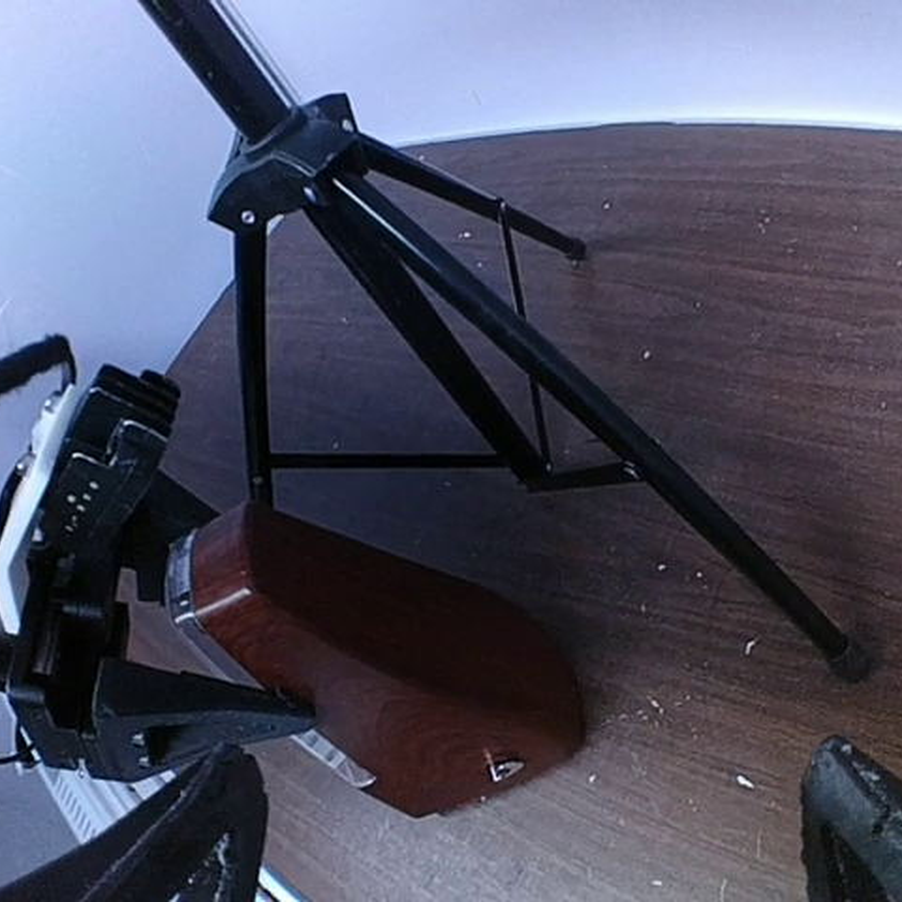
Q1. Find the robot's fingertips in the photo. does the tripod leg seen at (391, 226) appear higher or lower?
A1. Higher.

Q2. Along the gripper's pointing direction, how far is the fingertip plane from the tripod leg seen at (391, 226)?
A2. Approximately 147 mm.

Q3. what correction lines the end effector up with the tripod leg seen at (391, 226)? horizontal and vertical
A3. Left: 44 mm; up: 74 mm.

